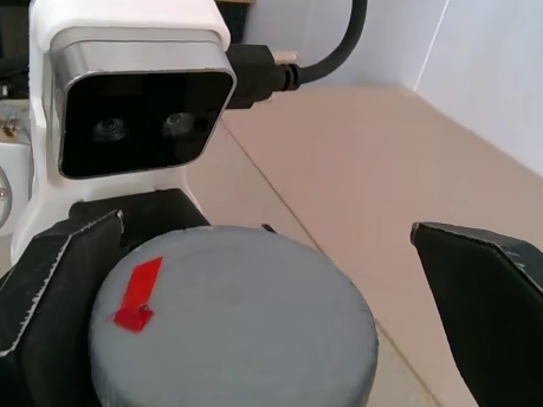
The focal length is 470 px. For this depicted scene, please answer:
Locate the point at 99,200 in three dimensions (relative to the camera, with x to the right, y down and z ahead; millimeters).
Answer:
(-51, -1, 137)

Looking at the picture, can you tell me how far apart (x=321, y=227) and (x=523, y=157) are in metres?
0.351

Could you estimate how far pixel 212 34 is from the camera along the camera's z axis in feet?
0.367

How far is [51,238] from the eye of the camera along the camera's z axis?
2.88 inches

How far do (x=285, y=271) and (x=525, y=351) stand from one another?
1.53 inches

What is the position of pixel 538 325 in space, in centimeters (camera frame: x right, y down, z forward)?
(3.8, 1.7, 6.9)

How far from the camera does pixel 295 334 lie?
75 millimetres

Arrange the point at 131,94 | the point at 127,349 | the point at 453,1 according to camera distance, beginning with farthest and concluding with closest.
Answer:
1. the point at 453,1
2. the point at 131,94
3. the point at 127,349

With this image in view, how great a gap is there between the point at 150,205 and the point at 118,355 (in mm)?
73

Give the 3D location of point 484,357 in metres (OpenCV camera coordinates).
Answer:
(0.036, 0.026, 0.082)

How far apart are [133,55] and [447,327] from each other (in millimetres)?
85

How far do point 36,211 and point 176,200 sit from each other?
42mm

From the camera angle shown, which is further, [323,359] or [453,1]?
[453,1]

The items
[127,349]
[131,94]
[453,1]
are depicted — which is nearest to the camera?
[127,349]

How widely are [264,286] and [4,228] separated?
13.7 centimetres

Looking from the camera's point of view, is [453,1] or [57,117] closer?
[57,117]

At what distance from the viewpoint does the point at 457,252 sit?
88 millimetres

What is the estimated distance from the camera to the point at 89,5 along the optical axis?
96mm

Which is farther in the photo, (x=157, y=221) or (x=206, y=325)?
(x=157, y=221)

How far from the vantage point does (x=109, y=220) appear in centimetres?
9.1

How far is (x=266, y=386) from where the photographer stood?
0.068 m

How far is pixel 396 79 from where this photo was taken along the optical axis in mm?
815

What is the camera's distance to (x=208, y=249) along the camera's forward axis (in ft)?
0.294
